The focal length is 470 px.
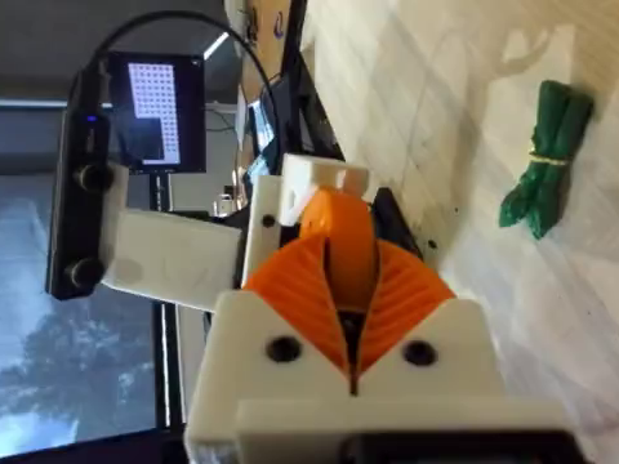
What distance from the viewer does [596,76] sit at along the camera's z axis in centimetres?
26.5

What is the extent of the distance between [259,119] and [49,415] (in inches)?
67.09

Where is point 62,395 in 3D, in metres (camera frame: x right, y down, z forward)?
(-1.040, 0.690, 2.077)

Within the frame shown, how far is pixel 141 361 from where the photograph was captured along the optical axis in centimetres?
222.7

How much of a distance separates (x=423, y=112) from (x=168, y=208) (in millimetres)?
2052

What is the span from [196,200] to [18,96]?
100.6 cm

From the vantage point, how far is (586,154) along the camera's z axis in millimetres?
275

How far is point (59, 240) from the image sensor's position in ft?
1.02

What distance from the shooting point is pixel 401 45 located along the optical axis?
490 mm

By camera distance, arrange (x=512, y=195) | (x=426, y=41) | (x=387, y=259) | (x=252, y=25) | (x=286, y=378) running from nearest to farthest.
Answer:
1. (x=286, y=378)
2. (x=387, y=259)
3. (x=512, y=195)
4. (x=426, y=41)
5. (x=252, y=25)

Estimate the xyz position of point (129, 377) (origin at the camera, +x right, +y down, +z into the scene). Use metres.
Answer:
(-0.804, 0.653, 2.189)

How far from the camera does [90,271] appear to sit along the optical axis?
31.9 centimetres

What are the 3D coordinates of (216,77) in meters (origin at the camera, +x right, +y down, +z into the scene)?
(-0.455, -0.756, 2.334)

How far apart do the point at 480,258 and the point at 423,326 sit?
0.26 metres

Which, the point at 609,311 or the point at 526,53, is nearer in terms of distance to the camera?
the point at 609,311

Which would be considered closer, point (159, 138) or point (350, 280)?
point (350, 280)

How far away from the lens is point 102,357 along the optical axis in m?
2.17

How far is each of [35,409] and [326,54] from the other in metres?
2.01

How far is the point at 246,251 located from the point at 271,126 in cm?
68.8

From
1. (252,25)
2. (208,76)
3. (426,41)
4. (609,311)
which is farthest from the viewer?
(208,76)

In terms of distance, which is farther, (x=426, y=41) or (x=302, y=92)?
(x=302, y=92)

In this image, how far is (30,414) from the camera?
79.40 inches

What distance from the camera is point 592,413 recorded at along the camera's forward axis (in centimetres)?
28.2
